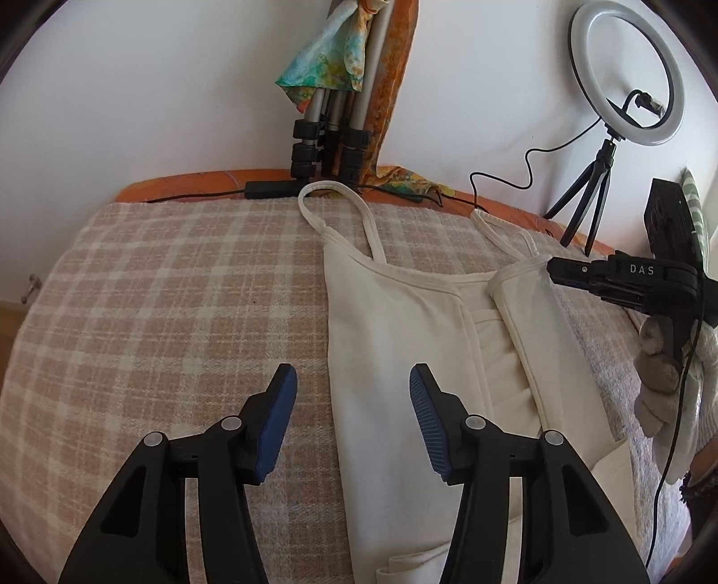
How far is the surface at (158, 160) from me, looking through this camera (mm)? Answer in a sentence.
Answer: In this image, the depth of the surface at (158, 160) is roughly 260mm.
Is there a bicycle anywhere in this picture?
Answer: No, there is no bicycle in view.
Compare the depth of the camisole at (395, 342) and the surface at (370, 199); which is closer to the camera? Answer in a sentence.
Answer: From the camera's viewpoint, the closer of the camisole at (395, 342) and the surface at (370, 199) is the camisole at (395, 342).
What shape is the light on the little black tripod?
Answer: It is a round ring with an open middle.
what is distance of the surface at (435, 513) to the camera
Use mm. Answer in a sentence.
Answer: Looking through the camera, the surface at (435, 513) is about 92mm away.
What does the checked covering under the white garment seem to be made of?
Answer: Woven fabric
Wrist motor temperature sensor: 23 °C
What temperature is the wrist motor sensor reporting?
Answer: The wrist motor sensor reports 23 °C.
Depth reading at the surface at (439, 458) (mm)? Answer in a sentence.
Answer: Along the camera's viewing axis, the surface at (439, 458) is 68mm out.
